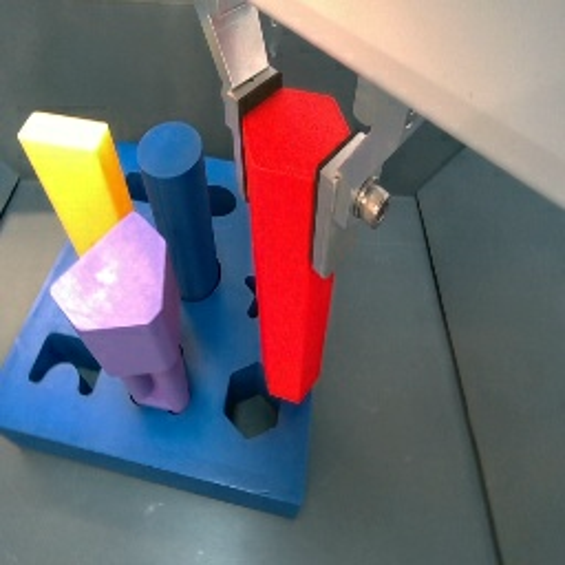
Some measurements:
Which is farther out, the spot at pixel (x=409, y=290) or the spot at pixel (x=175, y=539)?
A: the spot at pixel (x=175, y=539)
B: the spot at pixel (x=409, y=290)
B
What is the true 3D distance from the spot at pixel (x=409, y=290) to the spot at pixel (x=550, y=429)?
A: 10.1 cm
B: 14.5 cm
B
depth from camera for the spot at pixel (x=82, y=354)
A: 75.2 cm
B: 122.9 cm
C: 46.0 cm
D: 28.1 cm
D
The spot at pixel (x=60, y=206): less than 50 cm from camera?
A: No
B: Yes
B
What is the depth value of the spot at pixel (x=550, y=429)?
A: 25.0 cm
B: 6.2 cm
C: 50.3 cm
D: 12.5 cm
A
